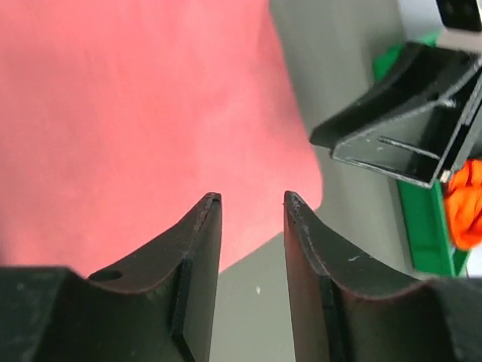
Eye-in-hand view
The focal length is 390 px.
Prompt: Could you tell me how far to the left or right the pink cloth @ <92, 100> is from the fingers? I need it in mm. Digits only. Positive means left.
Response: 90

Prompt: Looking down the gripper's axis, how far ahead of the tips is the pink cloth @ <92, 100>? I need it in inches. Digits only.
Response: 3.4

